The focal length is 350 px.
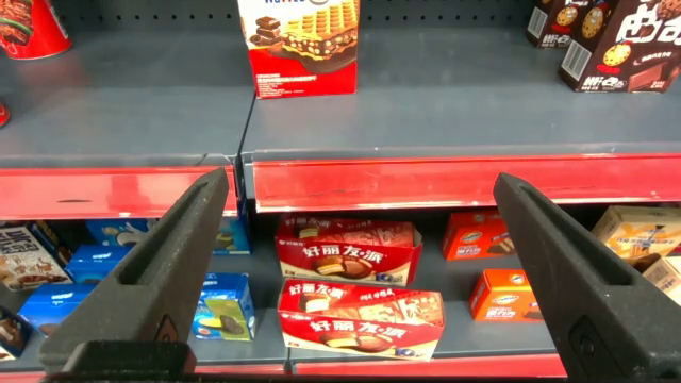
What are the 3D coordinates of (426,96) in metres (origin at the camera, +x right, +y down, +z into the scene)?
(0.079, -0.086, 0.322)

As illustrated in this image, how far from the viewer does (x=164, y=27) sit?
1.447 ft

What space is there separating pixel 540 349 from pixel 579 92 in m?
0.401

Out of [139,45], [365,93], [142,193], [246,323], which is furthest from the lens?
[246,323]

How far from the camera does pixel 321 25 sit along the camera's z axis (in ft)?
0.917

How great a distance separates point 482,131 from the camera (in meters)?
0.281

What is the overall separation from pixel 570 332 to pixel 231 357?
538 millimetres

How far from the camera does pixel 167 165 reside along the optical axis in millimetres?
255

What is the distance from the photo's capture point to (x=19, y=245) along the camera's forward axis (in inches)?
20.86

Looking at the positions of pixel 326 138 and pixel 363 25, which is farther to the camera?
pixel 363 25

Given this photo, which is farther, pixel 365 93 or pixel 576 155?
pixel 365 93

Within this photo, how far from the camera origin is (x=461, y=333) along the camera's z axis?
1.810 ft

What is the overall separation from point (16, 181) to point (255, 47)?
200 millimetres

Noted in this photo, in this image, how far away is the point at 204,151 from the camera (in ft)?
0.848

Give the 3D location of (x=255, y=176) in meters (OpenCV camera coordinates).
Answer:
(-0.061, -0.010, 0.253)

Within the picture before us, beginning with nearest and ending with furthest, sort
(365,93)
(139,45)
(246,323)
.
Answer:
1. (365,93)
2. (139,45)
3. (246,323)

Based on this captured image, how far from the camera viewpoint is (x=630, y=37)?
0.990 ft

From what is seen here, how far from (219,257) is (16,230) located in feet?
0.965

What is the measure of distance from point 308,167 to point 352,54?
0.114 meters

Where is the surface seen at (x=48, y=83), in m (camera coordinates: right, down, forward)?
(-0.290, -0.106, 0.345)

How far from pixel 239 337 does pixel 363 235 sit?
0.806 feet

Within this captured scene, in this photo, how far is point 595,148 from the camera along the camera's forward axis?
0.267m
